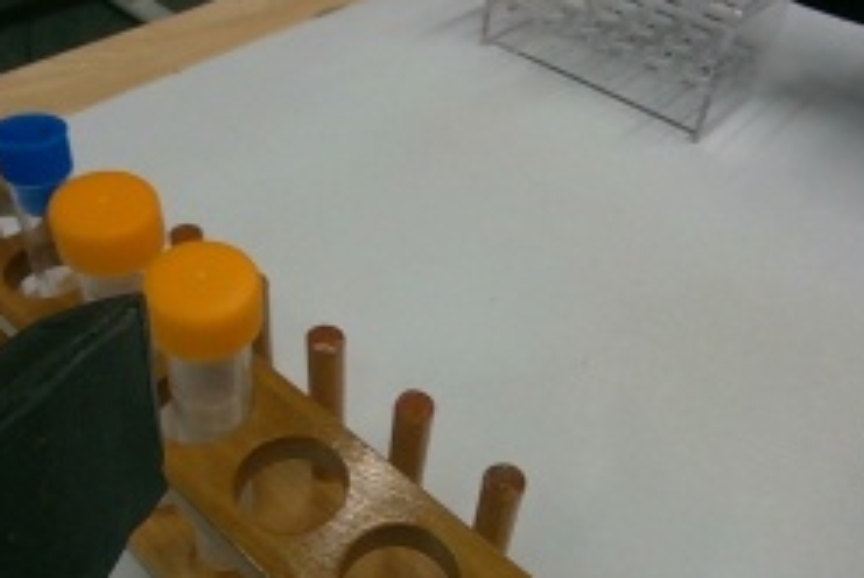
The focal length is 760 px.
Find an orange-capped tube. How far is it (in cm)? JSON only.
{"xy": [106, 215], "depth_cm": 14.7}
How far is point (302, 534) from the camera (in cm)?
14.5
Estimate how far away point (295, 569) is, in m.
0.140
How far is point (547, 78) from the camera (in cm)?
45.9
